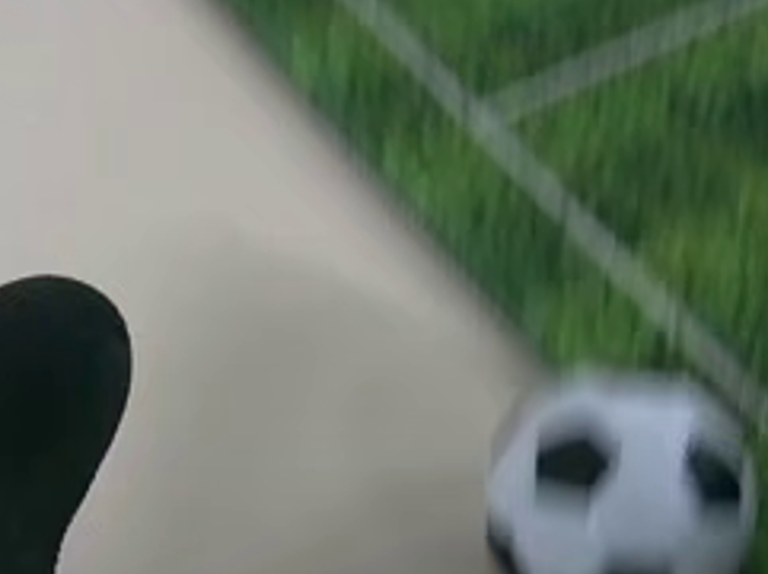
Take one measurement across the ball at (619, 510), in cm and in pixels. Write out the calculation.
Physical span ~ 2.2 cm
Edge pixels: (489, 510), (756, 510)
Span in pixels = 756 - 489 = 267 px
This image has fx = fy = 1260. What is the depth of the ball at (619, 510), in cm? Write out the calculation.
Distance = focal length * physical span / span in pixels = 1260 * 2.2 / 267 = 10.4 cm
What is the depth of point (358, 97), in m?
0.142
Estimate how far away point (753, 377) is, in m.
0.120
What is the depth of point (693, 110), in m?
0.142
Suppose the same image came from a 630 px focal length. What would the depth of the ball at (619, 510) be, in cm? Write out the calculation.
Distance = focal length * physical span / span in pixels = 630 * 2.2 / 267 = 5.2 cm
